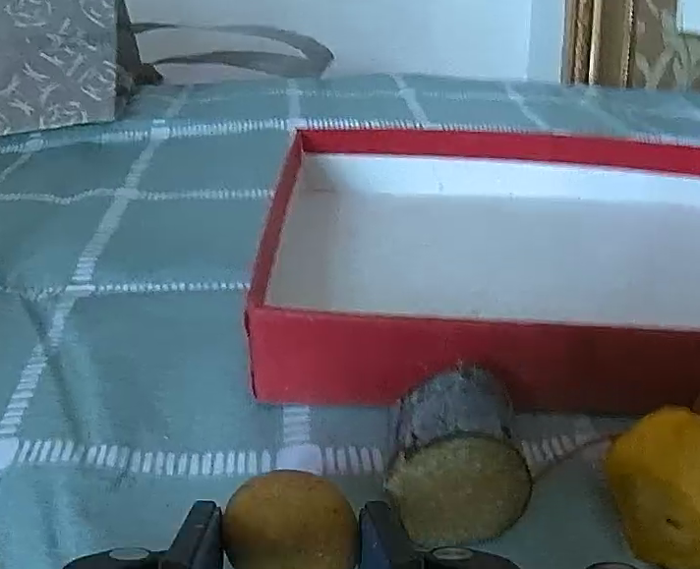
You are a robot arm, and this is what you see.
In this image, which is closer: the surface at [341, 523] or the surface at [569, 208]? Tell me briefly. the surface at [341, 523]
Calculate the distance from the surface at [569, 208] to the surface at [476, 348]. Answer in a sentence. It comes to 18.4cm.
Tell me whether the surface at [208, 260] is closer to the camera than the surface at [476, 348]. no
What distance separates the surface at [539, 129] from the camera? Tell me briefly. Estimated at 51.6cm.
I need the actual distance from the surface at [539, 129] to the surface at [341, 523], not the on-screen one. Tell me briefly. Around 43.1cm.
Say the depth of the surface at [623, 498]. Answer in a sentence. The camera is 17.6cm from the surface at [623, 498].
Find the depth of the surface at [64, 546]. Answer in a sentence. It's 16.9cm away.
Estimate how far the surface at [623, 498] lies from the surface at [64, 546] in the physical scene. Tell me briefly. Around 14.5cm, point to point.
